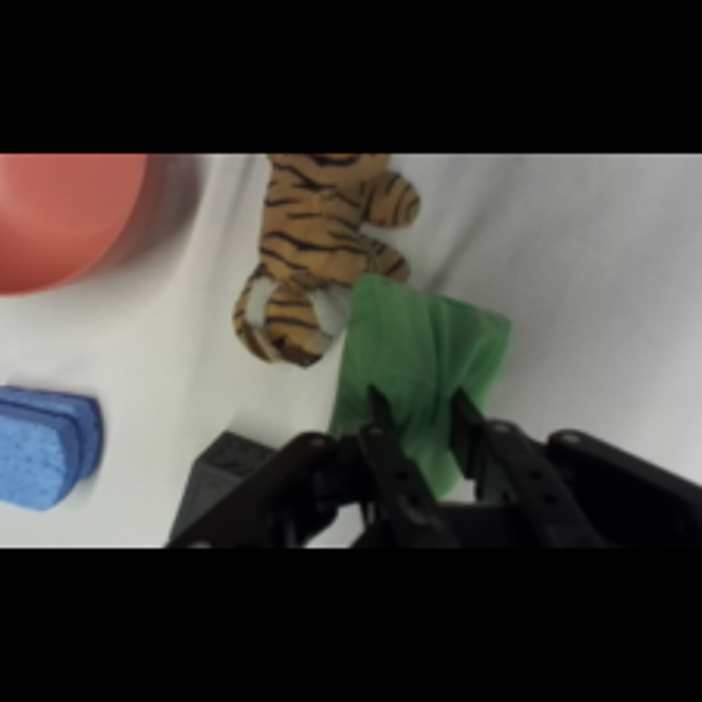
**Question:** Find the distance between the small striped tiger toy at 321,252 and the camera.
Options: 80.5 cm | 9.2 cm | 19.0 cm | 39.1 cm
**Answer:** 19.0 cm

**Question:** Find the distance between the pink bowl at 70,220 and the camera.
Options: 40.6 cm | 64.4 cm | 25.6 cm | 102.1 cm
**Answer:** 25.6 cm

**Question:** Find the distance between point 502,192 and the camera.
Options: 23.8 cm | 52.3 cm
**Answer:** 23.8 cm

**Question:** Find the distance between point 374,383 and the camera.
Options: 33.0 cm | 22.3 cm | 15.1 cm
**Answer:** 15.1 cm

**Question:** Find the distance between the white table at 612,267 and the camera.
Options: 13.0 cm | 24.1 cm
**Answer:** 24.1 cm

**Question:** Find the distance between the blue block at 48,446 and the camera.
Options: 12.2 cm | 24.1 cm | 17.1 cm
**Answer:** 24.1 cm

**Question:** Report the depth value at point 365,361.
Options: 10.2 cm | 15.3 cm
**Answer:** 15.3 cm

